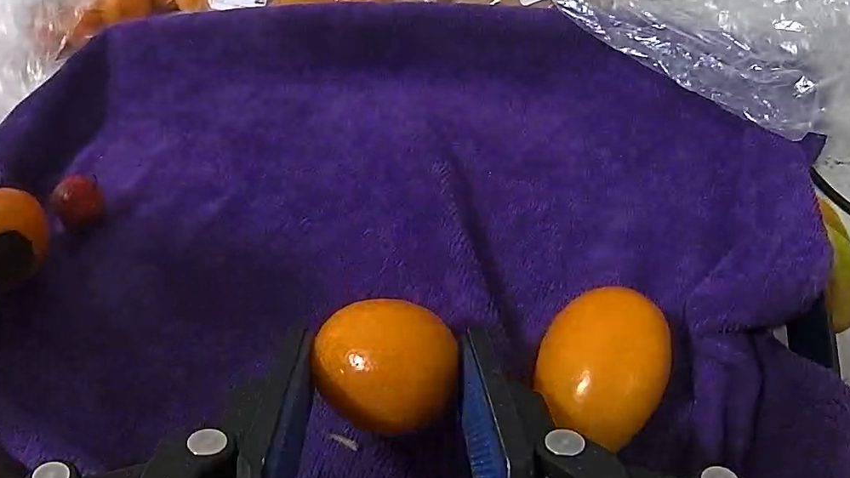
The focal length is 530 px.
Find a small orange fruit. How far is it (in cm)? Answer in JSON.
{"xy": [386, 361], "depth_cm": 10.4}
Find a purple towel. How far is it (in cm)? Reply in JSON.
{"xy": [288, 166], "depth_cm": 20.3}
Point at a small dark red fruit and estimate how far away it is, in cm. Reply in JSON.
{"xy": [79, 204], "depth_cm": 18.7}
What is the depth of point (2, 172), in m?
0.196
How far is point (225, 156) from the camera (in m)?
0.214
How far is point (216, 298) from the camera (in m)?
0.164
